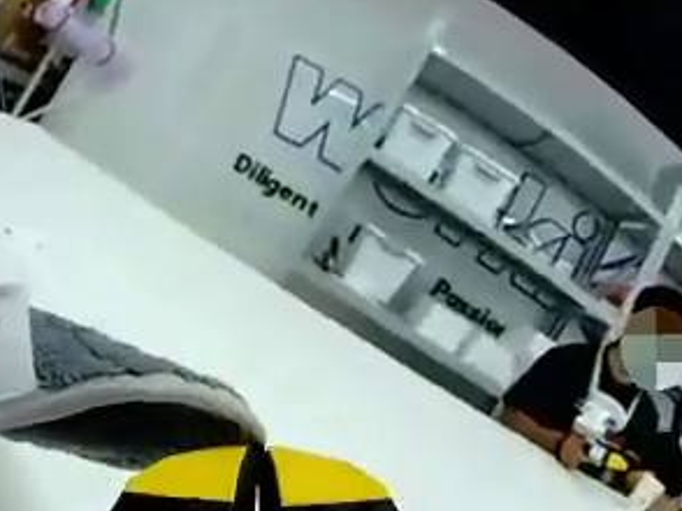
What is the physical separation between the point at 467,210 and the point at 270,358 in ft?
5.46

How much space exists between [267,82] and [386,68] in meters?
0.69

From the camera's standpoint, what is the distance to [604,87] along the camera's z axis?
8.940 ft

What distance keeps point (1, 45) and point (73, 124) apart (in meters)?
0.66

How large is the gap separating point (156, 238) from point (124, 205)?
11.7 cm

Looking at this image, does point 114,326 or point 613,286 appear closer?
point 114,326

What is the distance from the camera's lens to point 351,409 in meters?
0.56

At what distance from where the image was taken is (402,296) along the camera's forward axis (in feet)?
8.83

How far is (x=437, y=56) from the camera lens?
207.1cm

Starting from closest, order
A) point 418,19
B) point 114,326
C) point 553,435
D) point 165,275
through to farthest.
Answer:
point 114,326
point 165,275
point 553,435
point 418,19

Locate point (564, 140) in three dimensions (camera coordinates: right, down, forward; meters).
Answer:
(1.096, -0.522, 2.148)

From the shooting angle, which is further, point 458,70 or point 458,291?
point 458,291

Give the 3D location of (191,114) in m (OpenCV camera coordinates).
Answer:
(-0.824, -0.790, 2.582)

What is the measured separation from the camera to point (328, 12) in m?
2.63

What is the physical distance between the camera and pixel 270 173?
2692 mm

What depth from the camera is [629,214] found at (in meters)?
2.44

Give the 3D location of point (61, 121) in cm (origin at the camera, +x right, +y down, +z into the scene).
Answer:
(-157.9, -76.5, 240.4)

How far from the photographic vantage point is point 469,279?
276.8 centimetres

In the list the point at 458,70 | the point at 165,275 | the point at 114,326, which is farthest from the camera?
the point at 458,70

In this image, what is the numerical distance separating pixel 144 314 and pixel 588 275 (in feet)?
9.56

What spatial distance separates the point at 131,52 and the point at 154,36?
163 mm

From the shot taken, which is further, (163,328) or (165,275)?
(165,275)

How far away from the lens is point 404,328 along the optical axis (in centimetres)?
219.7
